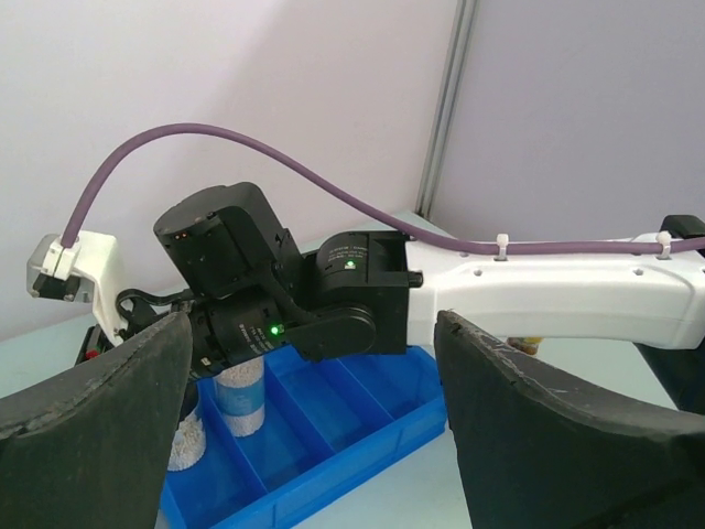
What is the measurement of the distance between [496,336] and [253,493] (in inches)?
12.87

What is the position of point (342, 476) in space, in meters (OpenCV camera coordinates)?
(-0.012, 0.219, 0.488)

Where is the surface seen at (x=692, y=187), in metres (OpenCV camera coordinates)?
(0.504, -0.114, 0.738)

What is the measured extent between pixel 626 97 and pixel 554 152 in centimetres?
14.1

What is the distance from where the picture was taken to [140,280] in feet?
2.472

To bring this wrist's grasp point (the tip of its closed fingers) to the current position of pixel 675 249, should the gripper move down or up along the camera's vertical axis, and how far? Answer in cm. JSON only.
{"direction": "up", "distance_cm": 2.7}

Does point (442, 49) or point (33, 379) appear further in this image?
point (442, 49)

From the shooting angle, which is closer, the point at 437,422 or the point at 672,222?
the point at 672,222

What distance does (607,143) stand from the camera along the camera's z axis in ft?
2.651

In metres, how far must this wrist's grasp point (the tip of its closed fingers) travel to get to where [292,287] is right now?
0.156

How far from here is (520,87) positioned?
89.1 centimetres

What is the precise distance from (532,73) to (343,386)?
0.650 meters

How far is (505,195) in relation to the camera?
0.982m

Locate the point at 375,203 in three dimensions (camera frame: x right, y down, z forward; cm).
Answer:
(4.7, -13.3, 103.7)

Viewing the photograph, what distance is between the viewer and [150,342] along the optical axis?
0.109 meters

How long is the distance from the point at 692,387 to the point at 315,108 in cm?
67.0

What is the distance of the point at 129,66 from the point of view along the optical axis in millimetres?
588

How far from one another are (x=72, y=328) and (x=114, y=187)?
0.222 meters

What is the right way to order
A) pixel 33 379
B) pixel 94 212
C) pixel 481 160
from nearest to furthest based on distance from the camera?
pixel 33 379 → pixel 94 212 → pixel 481 160

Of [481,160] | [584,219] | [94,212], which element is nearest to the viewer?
[94,212]

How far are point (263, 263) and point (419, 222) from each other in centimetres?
81.5

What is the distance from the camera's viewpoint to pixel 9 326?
646mm

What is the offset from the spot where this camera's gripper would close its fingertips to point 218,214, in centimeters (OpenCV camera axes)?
(-6.5, -4.7, 12.1)

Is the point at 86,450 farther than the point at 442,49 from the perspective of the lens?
No

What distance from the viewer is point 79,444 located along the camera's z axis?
0.241 feet

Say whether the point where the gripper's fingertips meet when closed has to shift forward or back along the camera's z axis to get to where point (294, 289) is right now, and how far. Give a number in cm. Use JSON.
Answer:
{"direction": "forward", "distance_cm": 15.6}

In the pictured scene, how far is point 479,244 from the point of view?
1.025 ft
